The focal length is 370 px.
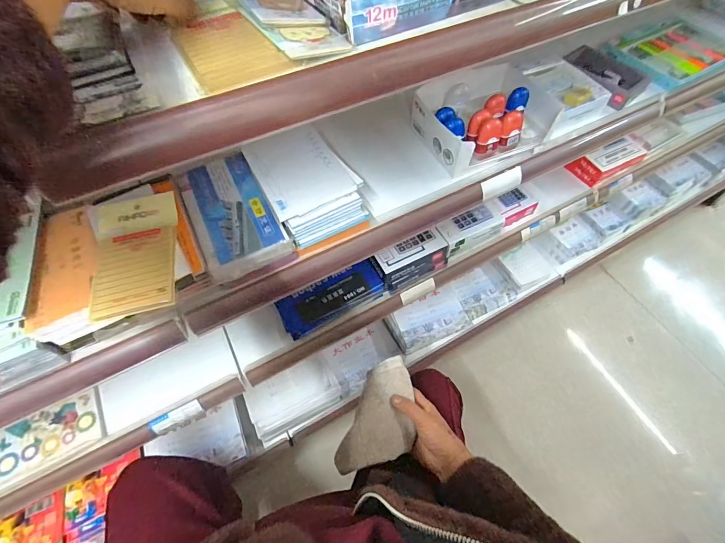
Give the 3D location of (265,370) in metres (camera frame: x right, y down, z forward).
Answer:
(-0.171, 0.176, 0.681)

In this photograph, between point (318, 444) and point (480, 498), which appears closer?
point (480, 498)

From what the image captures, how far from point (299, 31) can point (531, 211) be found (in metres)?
0.670

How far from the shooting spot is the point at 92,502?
2.555 feet

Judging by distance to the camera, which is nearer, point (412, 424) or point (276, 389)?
point (412, 424)

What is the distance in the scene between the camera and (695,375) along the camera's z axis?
114.9cm

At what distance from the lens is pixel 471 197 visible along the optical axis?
0.579 m

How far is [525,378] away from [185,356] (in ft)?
3.093

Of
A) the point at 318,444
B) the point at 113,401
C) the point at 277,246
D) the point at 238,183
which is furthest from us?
the point at 318,444

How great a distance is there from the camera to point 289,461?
3.399ft

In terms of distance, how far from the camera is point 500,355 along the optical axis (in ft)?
3.761

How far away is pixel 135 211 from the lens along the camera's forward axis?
1.474 feet

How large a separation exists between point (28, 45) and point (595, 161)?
38.25 inches

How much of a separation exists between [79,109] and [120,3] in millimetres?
76

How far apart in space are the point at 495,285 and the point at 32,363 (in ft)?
3.226

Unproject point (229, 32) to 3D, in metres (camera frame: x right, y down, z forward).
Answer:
(-0.113, -0.205, 0.318)

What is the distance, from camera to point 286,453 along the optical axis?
1.047 meters

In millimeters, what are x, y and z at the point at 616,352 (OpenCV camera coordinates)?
(907, 286, 1286)

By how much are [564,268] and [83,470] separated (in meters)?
1.209

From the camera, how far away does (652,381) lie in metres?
1.285

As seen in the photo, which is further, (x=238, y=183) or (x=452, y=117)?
(x=452, y=117)

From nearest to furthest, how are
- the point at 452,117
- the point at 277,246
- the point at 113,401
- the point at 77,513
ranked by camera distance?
the point at 277,246
the point at 452,117
the point at 113,401
the point at 77,513

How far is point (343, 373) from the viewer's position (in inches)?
37.47
